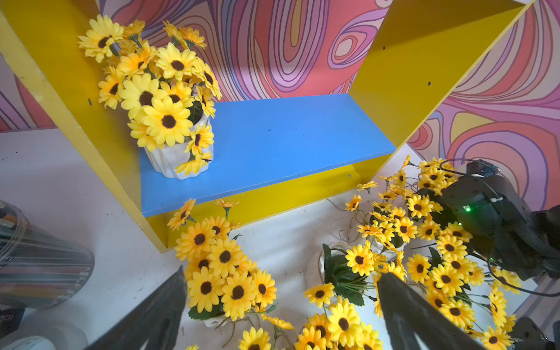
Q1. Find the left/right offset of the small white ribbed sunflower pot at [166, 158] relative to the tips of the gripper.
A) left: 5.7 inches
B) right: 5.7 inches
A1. A)

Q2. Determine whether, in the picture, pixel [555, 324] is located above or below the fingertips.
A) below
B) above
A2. A)

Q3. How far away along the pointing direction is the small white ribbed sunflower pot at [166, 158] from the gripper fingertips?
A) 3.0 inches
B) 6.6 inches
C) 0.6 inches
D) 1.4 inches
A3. B)

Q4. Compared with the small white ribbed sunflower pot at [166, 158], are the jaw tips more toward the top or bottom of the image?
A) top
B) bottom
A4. B)

